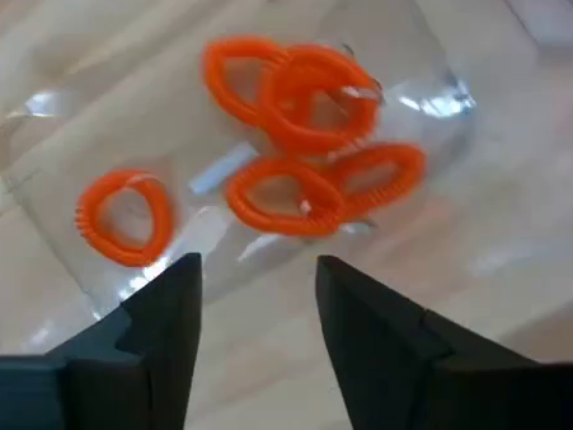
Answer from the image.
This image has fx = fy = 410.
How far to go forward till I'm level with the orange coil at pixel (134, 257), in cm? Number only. 10.0
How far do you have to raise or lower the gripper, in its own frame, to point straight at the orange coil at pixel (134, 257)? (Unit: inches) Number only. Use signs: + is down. 1.8
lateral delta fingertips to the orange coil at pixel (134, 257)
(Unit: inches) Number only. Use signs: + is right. -2.4
